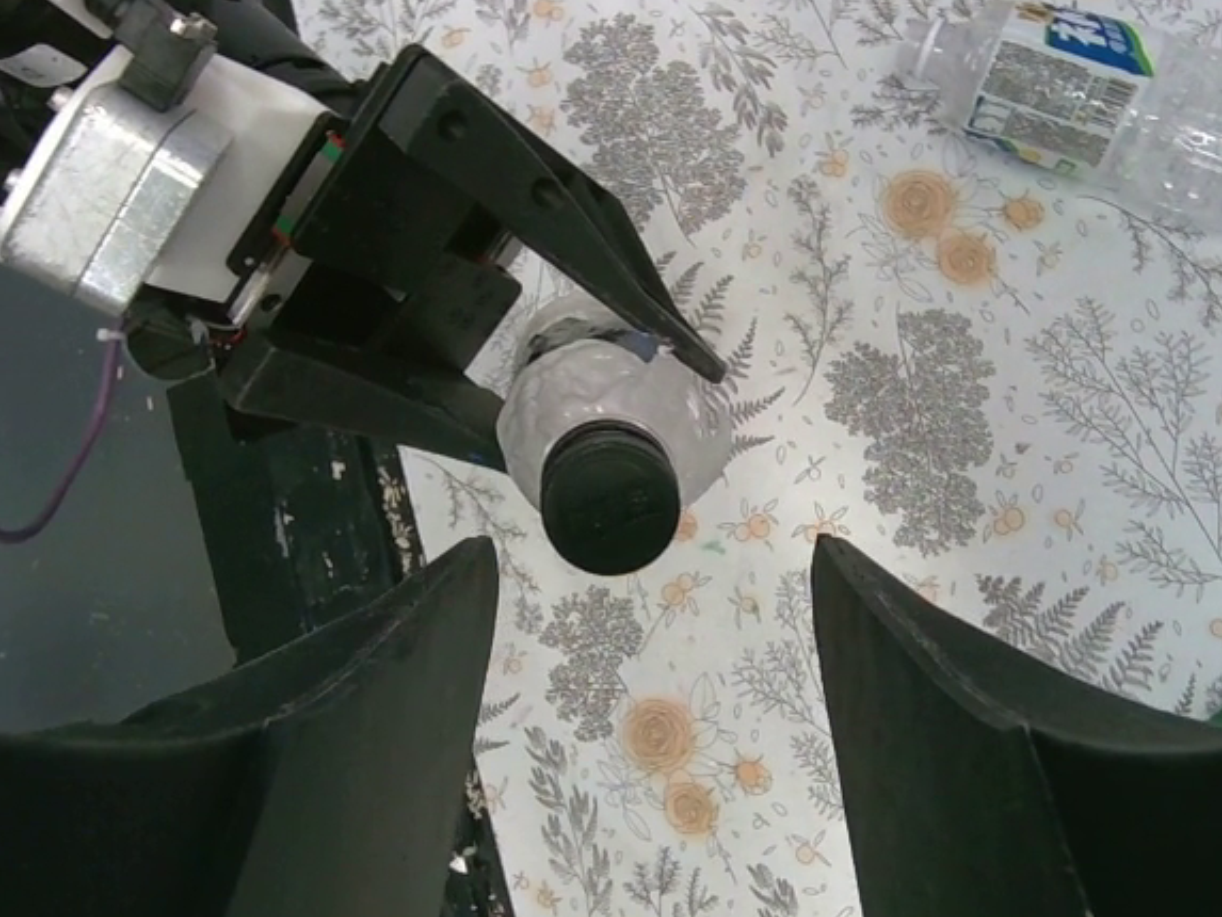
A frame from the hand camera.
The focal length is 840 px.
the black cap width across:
1.1 inches
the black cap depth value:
6.9 inches
